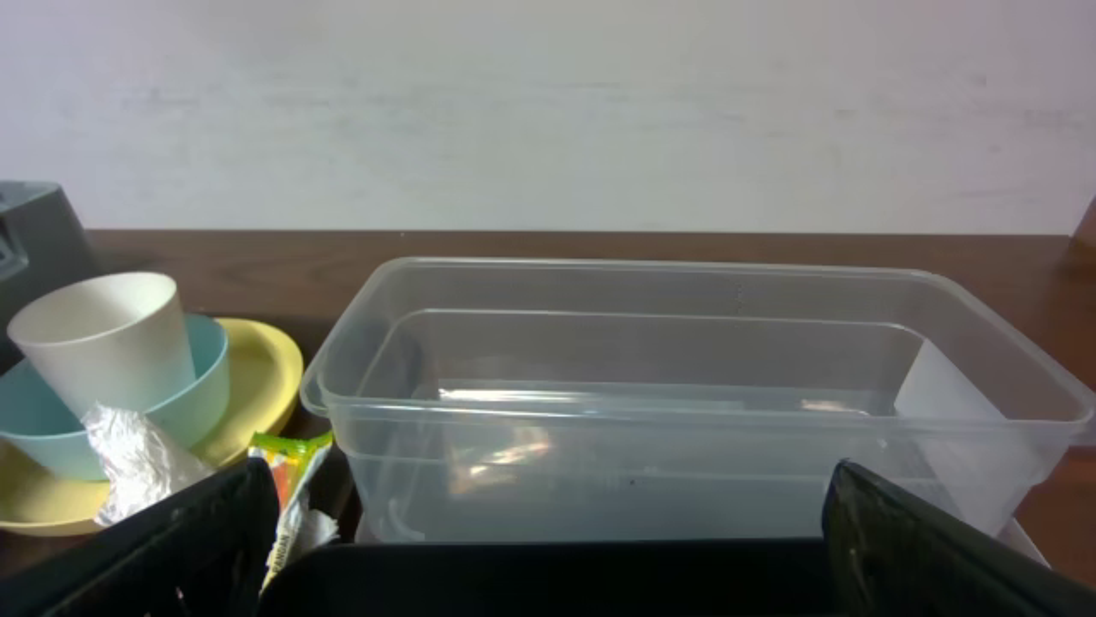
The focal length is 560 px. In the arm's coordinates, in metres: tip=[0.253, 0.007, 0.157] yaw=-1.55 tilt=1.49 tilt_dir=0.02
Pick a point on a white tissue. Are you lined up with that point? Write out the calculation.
White tissue: pixel (149, 468)
Where the gripper would land, going straight down: below the image
Offset right in the image ~ -0.181 m
Offset up in the image ~ 0.114 m
Image right, in the arm's axes = (cos(yaw), sin(yaw)) = (cos(-1.55), sin(-1.55)) = (0.021, -1.000)
Image up, in the arm's axes = (-sin(yaw), cos(yaw)) = (1.000, 0.021)
Move = offset right * image right + offset up * image up = -0.181 * (0.021, -1.000) + 0.114 * (1.000, 0.021) = (0.110, 0.183) m
Goal = tip + move = (0.253, 0.007) + (0.110, 0.183) = (0.363, 0.190) m
Distance to move = sqrt(0.110**2 + 0.183**2) = 0.214 m
Lined up (within 0.02 m)? 0.214 >= 0.02, so no
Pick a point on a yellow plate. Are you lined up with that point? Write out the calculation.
Yellow plate: pixel (52, 504)
Where the gripper would land, going straight down: below the image
Offset right in the image ~ -0.265 m
Offset up in the image ~ 0.136 m
Image right, in the arm's axes = (cos(yaw), sin(yaw)) = (cos(-1.55), sin(-1.55)) = (0.021, -1.000)
Image up, in the arm's axes = (-sin(yaw), cos(yaw)) = (1.000, 0.021)
Move = offset right * image right + offset up * image up = -0.265 * (0.021, -1.000) + 0.136 * (1.000, 0.021) = (0.130, 0.268) m
Goal = tip + move = (0.253, 0.007) + (0.130, 0.268) = (0.383, 0.275) m
Distance to move = sqrt(0.130**2 + 0.268**2) = 0.298 m
Lined up (within 0.02 m)? 0.298 >= 0.02, so no
